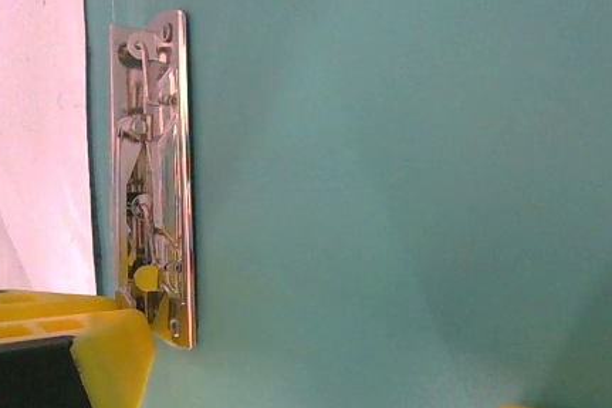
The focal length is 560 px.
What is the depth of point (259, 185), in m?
0.14
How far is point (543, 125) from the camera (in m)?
0.09
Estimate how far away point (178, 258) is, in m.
0.17
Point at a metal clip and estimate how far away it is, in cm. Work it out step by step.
Position in the image: (151, 113)
Endpoints: (146, 27), (156, 335)
Span in pixels = √((156 − 146)² + (335 − 27)²) = 308 px
True span ≈ 9.6 cm
Depth = focal length × true span / span in pixels = 560 × 9.6 / 308 = 17.5 cm
